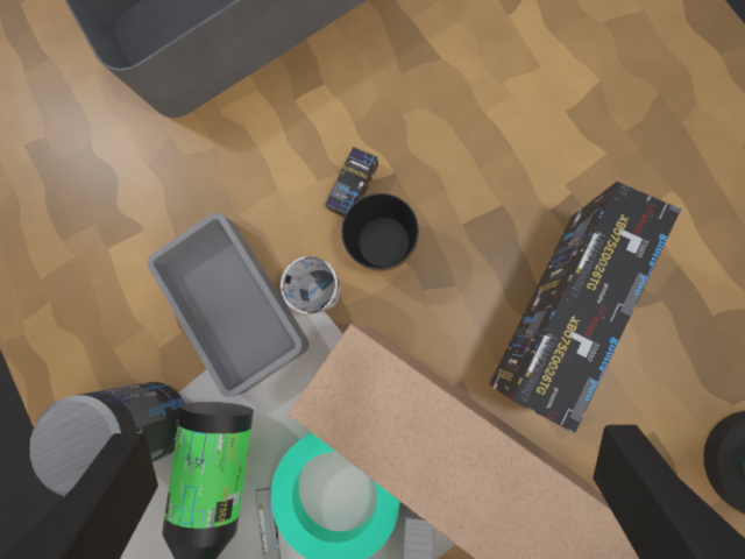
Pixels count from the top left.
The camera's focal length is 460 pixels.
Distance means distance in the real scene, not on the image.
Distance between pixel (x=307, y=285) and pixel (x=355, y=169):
12.2 cm
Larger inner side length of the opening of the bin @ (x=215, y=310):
14.7 cm
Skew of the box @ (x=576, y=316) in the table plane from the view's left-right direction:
63 degrees
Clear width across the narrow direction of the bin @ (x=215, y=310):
7.7 cm
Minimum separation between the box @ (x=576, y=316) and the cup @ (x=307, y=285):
15.5 cm
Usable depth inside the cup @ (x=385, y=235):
4.9 cm
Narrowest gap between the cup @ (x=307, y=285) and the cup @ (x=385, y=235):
1.9 cm
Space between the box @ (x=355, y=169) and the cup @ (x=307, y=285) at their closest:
5.6 cm
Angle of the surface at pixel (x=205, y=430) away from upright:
82 degrees
